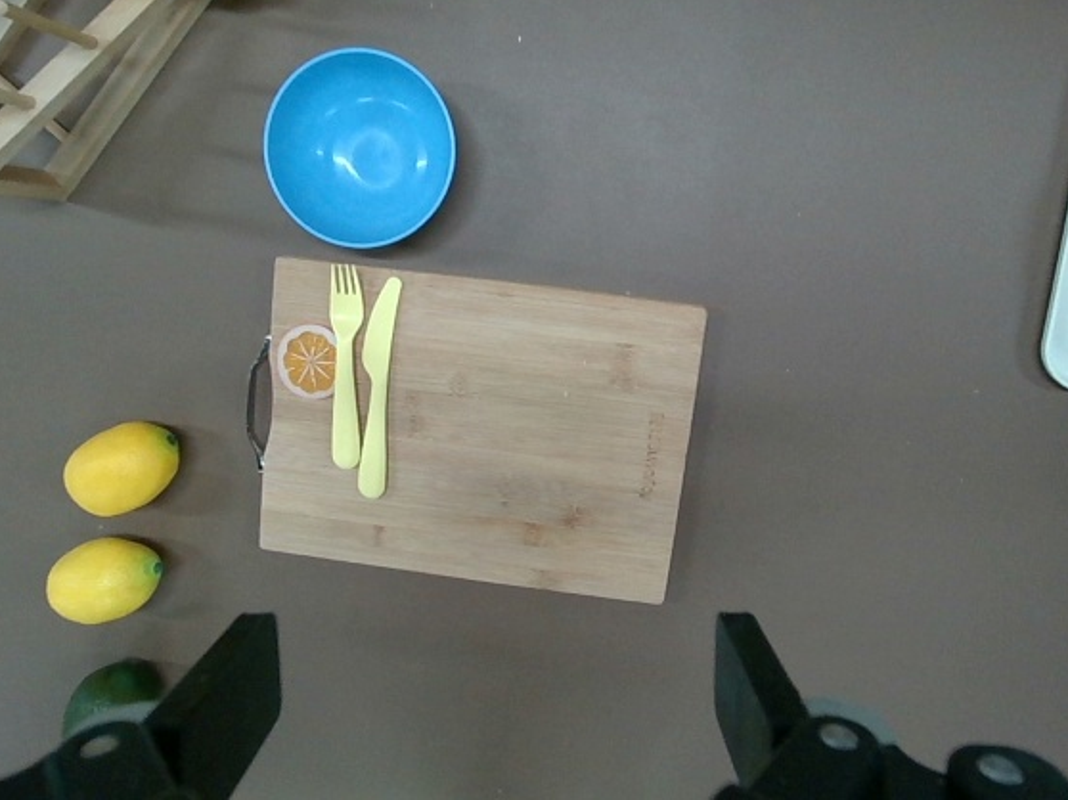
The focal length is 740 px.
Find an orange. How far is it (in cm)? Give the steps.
Position in the image: (307, 345)
Edge pixels: (306, 324), (306, 397)
Span in the image = 397 - 324 = 73 px
Real span ~ 5.7 cm
Distance from the camera = focal length * real span / span in the image = 740 * 5.7 / 73 = 57.8 cm
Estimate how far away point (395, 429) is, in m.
0.578
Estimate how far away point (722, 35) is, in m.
0.538
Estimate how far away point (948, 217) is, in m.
0.545
